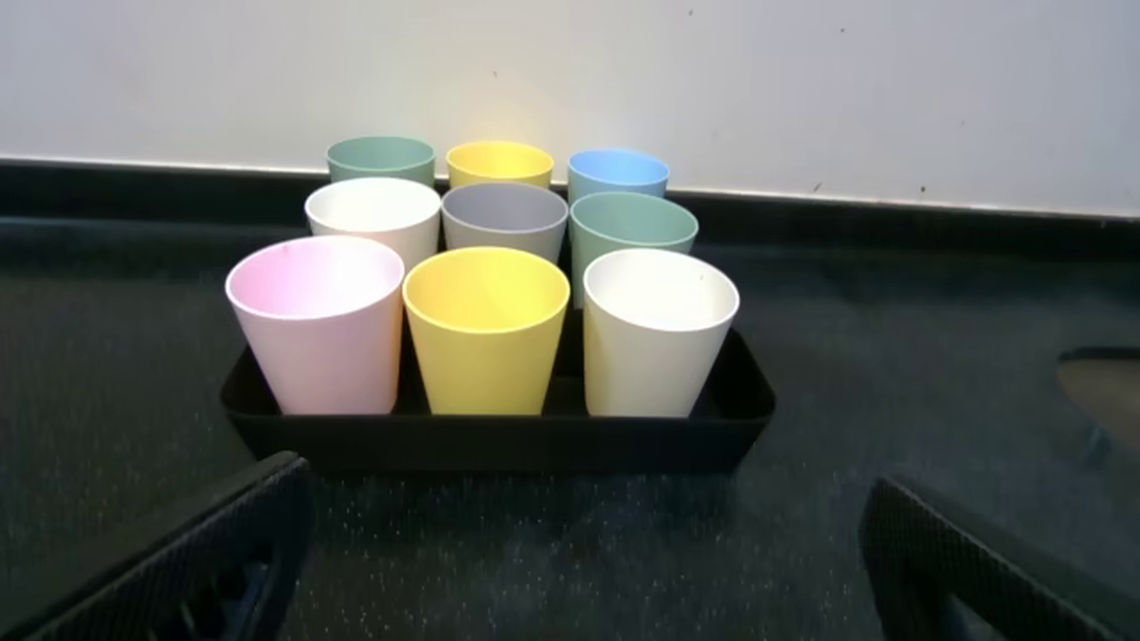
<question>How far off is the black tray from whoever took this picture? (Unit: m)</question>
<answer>0.265 m.</answer>
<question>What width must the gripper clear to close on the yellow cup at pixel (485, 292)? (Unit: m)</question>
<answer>0.064 m.</answer>
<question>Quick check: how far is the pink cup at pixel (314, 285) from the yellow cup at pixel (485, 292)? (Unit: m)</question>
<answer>0.084 m.</answer>
